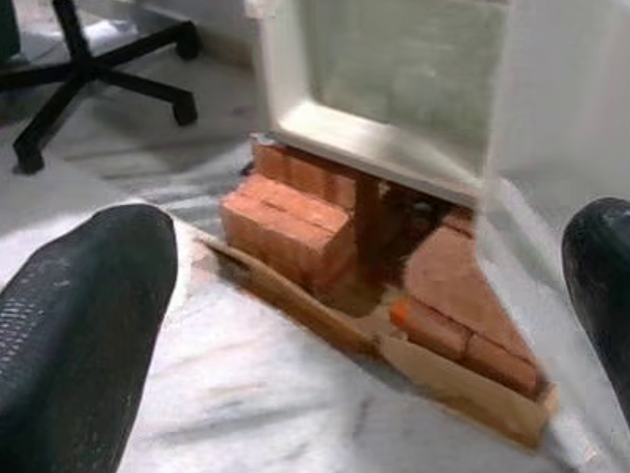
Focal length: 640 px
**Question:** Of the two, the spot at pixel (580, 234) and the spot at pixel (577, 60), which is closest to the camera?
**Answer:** the spot at pixel (580, 234)

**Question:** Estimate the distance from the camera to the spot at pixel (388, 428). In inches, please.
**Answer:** 34 in

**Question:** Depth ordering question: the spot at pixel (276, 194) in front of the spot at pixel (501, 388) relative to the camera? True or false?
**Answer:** false

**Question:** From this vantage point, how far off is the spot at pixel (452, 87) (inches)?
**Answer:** 34 in

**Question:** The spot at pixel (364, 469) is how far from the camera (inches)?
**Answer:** 33 in

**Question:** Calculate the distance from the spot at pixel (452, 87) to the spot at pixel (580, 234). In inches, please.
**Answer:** 32 in

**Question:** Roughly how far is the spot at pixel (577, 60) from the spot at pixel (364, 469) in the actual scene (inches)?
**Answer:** 23 in

